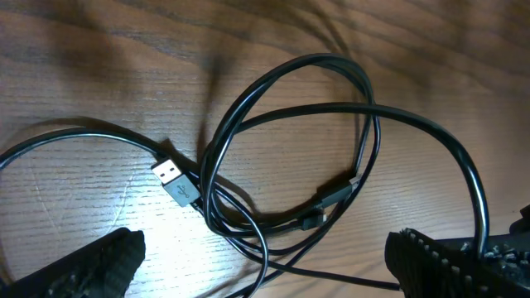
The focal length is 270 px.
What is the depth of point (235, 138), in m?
0.173
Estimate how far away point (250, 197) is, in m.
0.193
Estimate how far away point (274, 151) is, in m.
0.188
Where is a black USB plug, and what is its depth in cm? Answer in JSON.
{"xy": [177, 185], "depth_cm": 15.6}
